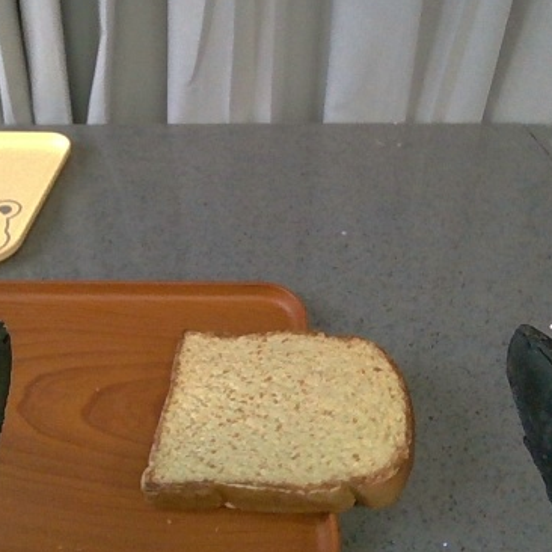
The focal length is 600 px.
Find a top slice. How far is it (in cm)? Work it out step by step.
Pixel: (281, 421)
Endpoints: (160, 421), (412, 421)
Apparent size = 412 − 160 = 252 px
Real size ≈ 14.2 cm
Depth = focal length × real size ÷ apparent size = 600 × 14.2 ÷ 252 = 33.8 cm
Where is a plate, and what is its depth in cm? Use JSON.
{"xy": [94, 343], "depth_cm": 42.5}
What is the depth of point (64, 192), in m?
0.595
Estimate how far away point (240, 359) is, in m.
0.383
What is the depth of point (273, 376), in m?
0.368
